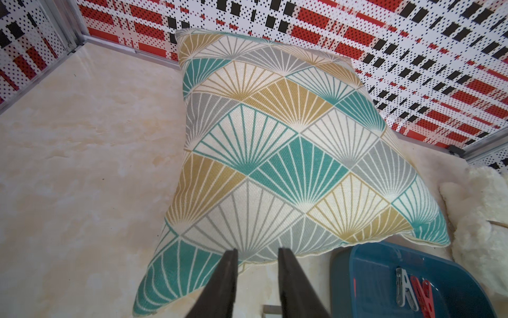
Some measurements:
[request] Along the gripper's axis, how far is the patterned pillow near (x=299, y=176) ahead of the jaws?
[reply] 0.099 metres
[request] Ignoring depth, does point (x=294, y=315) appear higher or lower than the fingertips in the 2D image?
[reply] lower
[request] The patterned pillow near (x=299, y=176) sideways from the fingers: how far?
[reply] right by 0.046 metres
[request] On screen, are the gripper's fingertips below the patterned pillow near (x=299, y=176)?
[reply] yes
